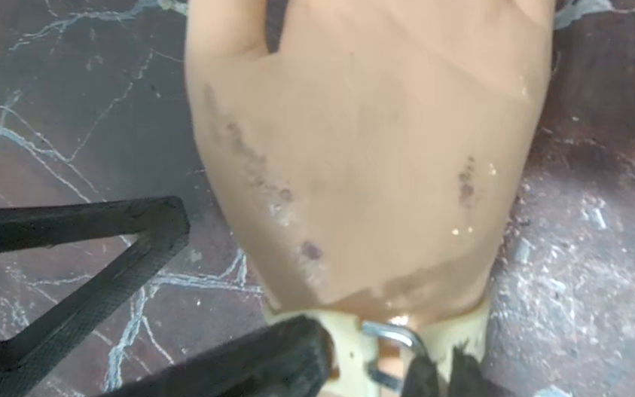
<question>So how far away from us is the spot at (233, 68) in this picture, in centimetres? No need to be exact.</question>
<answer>approx. 12 cm</answer>
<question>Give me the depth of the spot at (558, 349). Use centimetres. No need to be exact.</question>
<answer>approx. 15 cm</answer>
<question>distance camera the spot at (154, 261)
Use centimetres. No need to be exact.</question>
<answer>approx. 20 cm</answer>
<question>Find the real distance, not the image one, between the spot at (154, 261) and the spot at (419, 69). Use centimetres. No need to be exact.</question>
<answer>approx. 13 cm</answer>
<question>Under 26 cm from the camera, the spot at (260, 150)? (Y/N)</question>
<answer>Y</answer>
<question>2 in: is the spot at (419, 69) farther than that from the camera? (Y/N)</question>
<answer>Y</answer>
